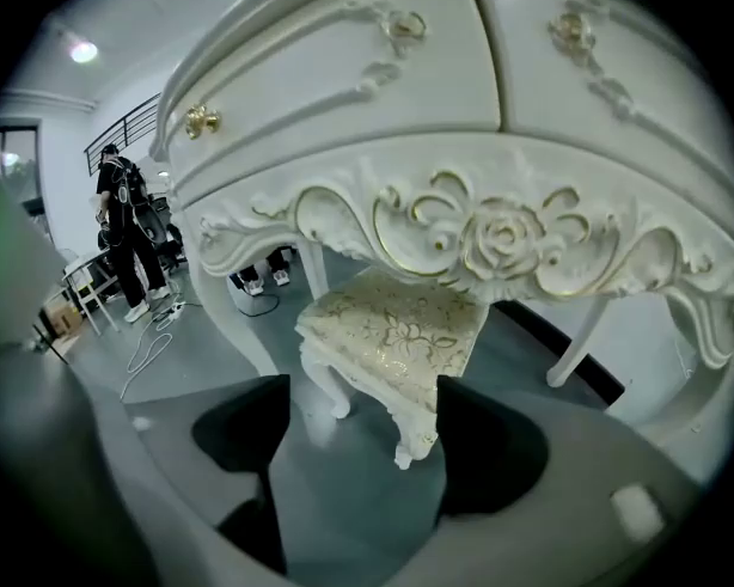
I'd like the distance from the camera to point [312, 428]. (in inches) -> Approx. 18.8 in
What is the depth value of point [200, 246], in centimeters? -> Approx. 16.7 cm
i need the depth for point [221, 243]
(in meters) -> Approx. 0.151 m
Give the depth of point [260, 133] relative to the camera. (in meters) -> Approx. 0.087 m
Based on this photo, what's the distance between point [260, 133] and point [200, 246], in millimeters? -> Approx. 163 mm
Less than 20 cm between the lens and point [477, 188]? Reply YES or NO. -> YES
